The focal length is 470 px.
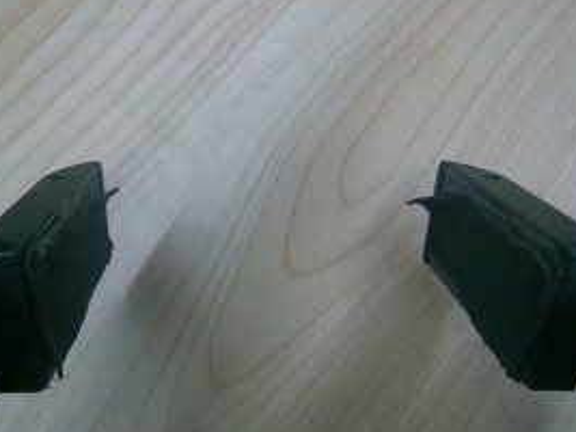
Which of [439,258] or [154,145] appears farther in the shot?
[154,145]

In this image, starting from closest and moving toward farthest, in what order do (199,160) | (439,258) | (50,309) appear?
(50,309)
(439,258)
(199,160)

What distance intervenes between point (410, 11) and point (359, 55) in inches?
0.83

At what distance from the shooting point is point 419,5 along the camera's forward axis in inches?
5.43

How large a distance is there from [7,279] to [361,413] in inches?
3.10

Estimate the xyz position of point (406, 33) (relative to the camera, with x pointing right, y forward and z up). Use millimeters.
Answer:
(33, 135, 52)

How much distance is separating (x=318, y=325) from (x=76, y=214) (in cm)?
6.0

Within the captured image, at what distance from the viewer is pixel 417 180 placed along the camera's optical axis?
0.123 m

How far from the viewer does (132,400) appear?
0.105 metres

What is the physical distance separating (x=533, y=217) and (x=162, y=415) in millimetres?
85

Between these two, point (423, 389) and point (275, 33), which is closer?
point (423, 389)

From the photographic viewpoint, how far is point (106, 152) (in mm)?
123

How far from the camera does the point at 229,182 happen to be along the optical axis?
12.1 cm

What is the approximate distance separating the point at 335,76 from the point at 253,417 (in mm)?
90

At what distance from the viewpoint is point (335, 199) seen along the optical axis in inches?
4.74

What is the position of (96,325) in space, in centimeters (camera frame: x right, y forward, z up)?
(-4.7, 11.0, -2.6)

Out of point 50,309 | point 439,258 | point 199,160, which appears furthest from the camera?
point 199,160

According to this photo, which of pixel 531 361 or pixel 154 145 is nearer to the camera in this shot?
pixel 531 361

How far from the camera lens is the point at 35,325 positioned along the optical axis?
0.215 feet

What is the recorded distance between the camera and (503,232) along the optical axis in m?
0.079

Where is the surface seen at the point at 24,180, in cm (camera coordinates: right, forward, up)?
(-7.2, 12.0, 1.0)

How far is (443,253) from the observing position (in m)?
0.098
